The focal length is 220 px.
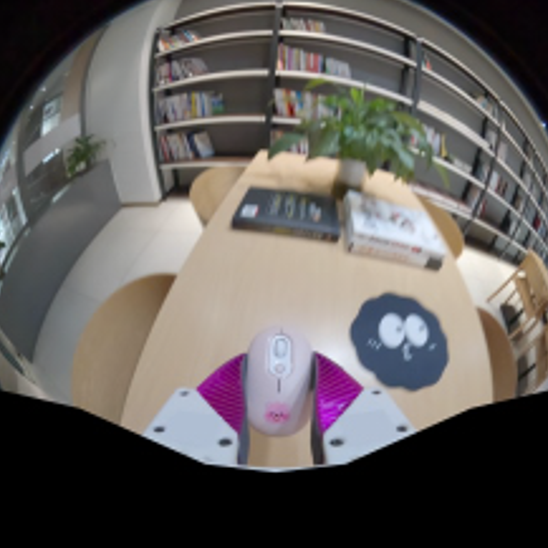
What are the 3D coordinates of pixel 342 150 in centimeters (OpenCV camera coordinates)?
(18.6, -33.8, 51.5)

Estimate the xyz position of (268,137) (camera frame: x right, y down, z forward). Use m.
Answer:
(-0.043, -1.101, 1.542)

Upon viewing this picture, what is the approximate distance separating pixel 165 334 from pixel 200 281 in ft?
0.402

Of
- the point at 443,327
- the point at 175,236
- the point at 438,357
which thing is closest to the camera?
the point at 438,357

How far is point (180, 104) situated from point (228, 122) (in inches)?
20.38

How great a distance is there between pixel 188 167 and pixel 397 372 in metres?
2.567

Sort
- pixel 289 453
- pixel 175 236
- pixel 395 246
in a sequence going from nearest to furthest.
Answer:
pixel 289 453 < pixel 395 246 < pixel 175 236

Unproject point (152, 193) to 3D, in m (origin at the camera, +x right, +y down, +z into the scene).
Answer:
(-1.269, -0.841, 1.946)

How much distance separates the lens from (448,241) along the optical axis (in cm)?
68.8

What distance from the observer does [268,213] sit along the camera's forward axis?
0.506 metres

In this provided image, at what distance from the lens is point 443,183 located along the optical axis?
1.704 meters

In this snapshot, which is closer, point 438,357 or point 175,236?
point 438,357

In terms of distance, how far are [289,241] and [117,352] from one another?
471 mm

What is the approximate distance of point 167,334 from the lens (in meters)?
0.320

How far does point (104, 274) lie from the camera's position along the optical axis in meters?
1.399

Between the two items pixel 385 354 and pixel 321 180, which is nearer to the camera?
pixel 385 354

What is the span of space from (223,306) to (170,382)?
0.512 ft

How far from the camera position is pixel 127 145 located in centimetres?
149.9

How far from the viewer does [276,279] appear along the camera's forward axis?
16.20 inches

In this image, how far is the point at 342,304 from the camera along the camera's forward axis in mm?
380

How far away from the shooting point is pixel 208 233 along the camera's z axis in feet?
1.626

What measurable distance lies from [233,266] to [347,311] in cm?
23.0
